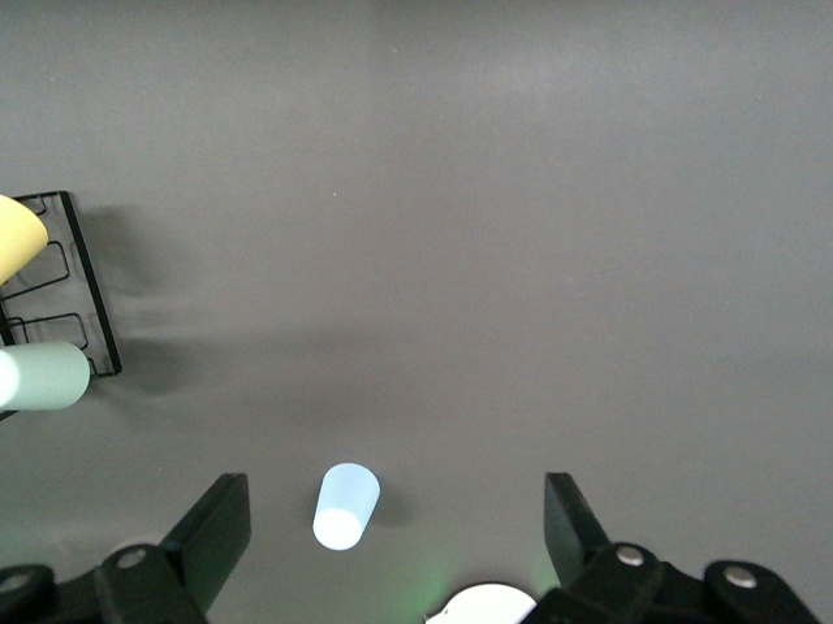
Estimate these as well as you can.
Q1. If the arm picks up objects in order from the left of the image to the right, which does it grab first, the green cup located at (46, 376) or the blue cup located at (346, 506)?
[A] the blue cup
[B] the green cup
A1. B

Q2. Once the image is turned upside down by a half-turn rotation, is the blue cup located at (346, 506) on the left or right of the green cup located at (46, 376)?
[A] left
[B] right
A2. A

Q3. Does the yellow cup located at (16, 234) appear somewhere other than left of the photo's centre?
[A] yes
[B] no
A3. B

